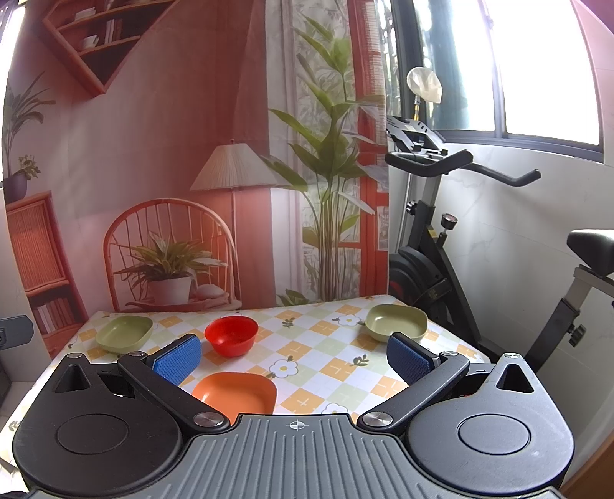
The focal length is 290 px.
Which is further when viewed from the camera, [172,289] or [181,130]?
[172,289]

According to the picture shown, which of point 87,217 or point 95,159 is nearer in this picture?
point 95,159

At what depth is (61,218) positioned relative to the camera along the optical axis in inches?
24.98

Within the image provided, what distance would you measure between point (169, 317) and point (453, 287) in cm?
87.4

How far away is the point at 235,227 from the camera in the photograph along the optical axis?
2.715 ft

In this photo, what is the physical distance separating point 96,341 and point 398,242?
1185mm

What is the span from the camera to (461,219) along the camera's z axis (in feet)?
3.463

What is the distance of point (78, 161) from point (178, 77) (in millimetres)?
369

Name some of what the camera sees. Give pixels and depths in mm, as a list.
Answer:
- red bowl (231,335): 648 mm
- exercise bike (441,238): 858 mm
- orange square plate (238,392): 483 mm
- table (326,369): 551 mm

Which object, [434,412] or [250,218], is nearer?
[434,412]

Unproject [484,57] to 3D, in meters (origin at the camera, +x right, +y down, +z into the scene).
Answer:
(0.859, -0.949, 0.804)

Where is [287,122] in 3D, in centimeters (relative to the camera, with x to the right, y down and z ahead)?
(-1.9, -41.9, 75.3)

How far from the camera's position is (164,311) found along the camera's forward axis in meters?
0.859

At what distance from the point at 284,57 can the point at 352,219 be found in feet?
1.836

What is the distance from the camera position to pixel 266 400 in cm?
46.2

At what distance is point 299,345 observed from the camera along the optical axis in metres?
0.630

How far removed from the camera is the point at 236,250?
2.813 ft

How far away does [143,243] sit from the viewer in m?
0.761
